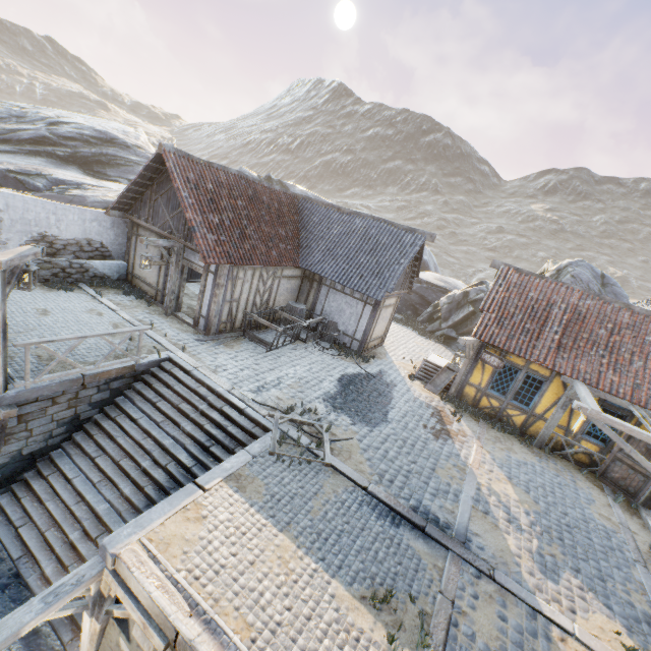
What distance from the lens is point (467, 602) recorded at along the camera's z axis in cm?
584

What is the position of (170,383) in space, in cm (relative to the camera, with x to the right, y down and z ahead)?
(-459, 173, 962)

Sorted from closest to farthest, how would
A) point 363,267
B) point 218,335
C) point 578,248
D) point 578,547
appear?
1. point 578,547
2. point 218,335
3. point 363,267
4. point 578,248

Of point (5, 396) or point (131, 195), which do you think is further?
point (131, 195)

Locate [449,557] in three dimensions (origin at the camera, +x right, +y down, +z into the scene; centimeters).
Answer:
(249, 469, 657)

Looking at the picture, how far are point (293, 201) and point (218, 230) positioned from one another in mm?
6493

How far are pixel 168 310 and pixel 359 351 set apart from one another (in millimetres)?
8327

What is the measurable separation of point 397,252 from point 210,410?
32.9ft

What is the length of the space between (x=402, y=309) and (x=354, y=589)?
22.0 m

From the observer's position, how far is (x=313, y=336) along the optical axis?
49.8 feet

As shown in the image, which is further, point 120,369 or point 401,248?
point 401,248

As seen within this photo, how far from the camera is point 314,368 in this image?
1259cm

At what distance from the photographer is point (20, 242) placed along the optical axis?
38.9ft

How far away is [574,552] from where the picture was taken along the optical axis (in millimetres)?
7738

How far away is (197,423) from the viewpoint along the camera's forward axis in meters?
8.83

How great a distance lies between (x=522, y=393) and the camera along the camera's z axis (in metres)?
12.3

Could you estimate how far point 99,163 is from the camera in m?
22.9

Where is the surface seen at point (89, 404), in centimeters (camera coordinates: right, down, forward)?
(-641, 214, 882)

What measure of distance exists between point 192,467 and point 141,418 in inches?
88.7

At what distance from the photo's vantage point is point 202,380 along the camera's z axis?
31.6 ft

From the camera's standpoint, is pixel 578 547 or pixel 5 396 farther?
pixel 578 547

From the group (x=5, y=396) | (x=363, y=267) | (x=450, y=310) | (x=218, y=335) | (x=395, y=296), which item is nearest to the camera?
(x=5, y=396)

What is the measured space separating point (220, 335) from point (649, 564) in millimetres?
14132
